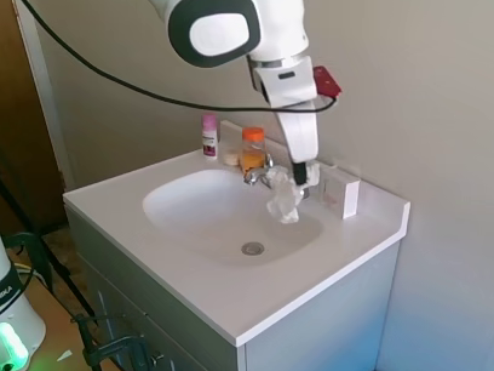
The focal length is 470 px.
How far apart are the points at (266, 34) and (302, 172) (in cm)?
22.9
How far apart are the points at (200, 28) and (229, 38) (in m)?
0.04
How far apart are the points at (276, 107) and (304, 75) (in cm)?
5.3
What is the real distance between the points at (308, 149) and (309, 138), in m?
0.01
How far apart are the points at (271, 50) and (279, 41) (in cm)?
1.4
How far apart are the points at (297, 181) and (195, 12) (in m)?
0.30
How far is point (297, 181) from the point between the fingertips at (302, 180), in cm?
1.3
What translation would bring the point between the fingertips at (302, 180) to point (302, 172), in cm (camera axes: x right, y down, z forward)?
0.0, -0.8, -2.2
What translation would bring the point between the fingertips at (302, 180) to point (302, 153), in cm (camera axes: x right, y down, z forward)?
-0.1, -1.4, -14.6
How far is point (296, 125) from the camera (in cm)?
61.7
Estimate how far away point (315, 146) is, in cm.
63.8
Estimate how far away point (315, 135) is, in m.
0.63
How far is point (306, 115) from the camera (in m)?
0.61
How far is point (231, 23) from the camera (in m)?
0.56
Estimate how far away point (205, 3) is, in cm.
54.0
